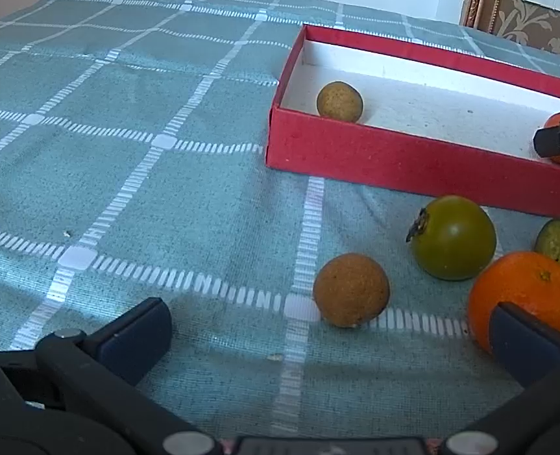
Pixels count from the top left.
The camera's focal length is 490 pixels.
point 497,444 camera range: 6 cm
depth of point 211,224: 21 cm
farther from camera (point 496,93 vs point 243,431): point 496,93
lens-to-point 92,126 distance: 27 cm
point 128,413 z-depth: 7 cm
